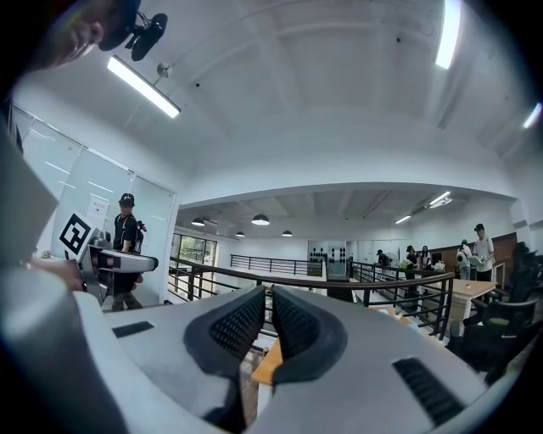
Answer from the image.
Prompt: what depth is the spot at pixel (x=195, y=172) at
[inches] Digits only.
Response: 104

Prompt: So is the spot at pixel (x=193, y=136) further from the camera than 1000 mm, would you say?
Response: Yes

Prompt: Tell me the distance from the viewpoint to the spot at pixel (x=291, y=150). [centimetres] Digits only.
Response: 180

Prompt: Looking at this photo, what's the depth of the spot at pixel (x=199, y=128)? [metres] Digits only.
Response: 2.09

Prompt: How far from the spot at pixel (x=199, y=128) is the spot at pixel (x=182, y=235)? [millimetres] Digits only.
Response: 5231

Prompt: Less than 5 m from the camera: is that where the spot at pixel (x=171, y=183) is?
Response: Yes

